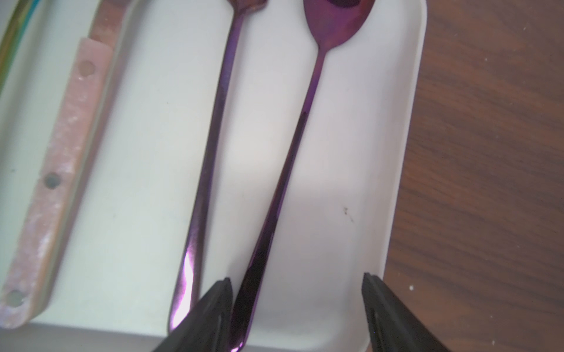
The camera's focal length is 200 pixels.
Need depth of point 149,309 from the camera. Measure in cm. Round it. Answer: ~10 cm
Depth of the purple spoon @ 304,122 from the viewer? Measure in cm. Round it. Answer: ~11 cm
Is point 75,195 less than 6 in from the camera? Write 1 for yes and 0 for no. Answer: 1
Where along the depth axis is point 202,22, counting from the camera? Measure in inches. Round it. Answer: ~4 in
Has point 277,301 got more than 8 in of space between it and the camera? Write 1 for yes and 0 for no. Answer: 0
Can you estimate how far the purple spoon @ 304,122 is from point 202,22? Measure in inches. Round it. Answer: ~3 in
